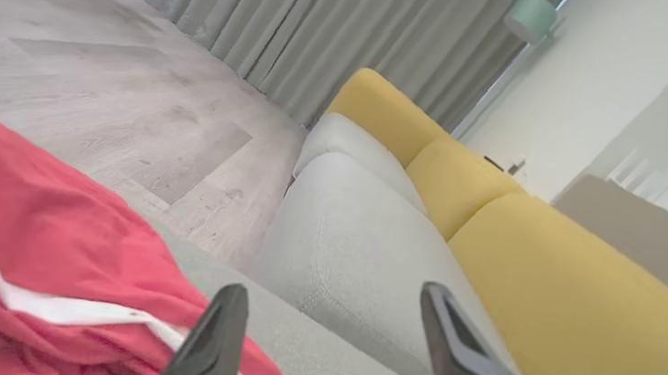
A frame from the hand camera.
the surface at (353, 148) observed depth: 6.1 ft.
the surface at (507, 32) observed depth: 11.7 ft.
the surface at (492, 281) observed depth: 4.2 ft.
